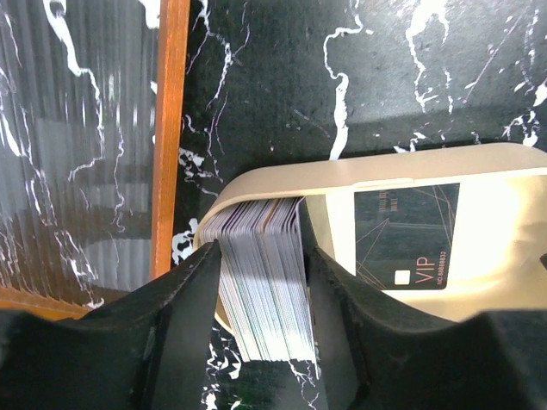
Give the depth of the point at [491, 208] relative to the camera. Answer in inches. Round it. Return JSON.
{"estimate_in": 7}
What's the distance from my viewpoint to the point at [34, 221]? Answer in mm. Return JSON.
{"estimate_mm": 231}
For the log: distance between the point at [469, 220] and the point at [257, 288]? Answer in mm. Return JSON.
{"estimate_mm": 123}
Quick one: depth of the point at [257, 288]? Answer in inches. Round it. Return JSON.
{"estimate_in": 6}
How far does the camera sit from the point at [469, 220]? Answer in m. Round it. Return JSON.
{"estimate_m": 0.19}
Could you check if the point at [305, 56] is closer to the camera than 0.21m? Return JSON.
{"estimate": true}
